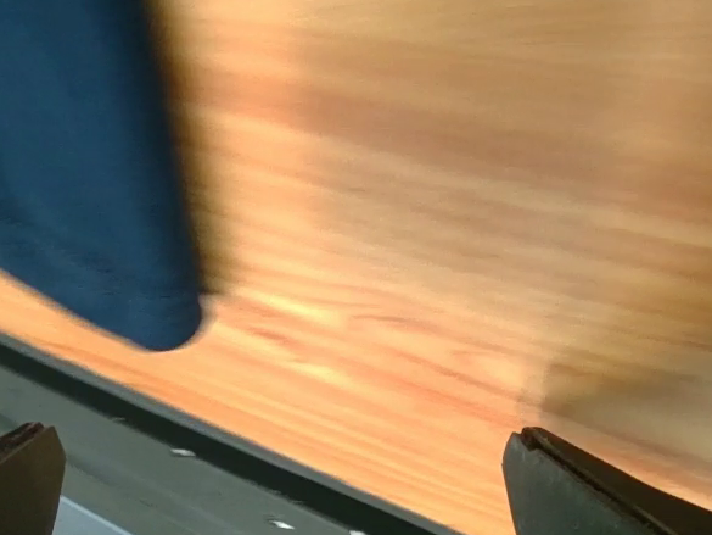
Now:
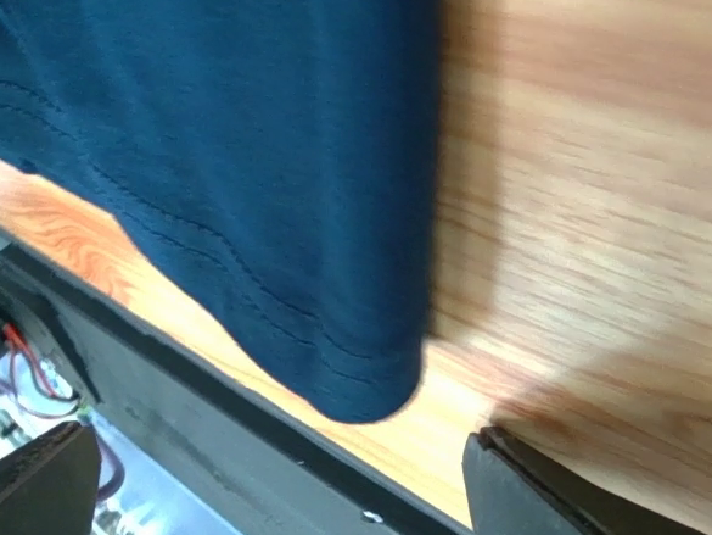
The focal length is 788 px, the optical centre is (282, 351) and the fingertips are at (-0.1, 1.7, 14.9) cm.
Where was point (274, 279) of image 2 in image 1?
[79, 250]
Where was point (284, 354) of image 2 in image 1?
[97, 307]
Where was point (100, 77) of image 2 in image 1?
out of view
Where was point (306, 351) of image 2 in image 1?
[113, 300]
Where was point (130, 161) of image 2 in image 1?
out of view
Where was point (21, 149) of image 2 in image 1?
out of view
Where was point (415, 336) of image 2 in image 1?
[192, 288]
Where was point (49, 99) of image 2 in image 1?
out of view
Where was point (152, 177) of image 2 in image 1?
out of view
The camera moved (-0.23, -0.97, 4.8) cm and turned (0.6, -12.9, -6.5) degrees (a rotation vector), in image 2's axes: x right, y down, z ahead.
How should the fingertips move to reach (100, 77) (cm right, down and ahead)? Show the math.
Same point in image 1: out of view, so can't triangulate
Depth by eye ~ 14.3 cm
Right of the camera = (x - centre x) * depth / focal length = (100 - 282) * 14.3 / 788 = -3.3 cm
Down from the camera = (y - centre y) * depth / focal length = (77 - 351) * 14.3 / 788 = -5.0 cm
From the fingertips = (right, down, depth) - fingertips = (-3.3, -5.0, 14.3) - (-0.1, 1.7, 14.9) = (-3.2, -6.7, -0.6) cm
Would the fingertips close on that exact spot? no
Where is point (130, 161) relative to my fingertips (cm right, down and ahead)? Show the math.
Same point in image 1: out of view, so can't triangulate
Depth by eye ~ 15.1 cm
Right of the camera = (x - centre x) * depth / focal length = (130 - 282) * 15.1 / 788 = -2.9 cm
Down from the camera = (y - centre y) * depth / focal length = (161 - 351) * 15.1 / 788 = -3.6 cm
From the fingertips = (right, down, depth) - fingertips = (-2.9, -3.6, 15.1) - (-0.1, 1.7, 14.9) = (-2.8, -5.3, 0.2) cm
Would the fingertips close on that exact spot? no
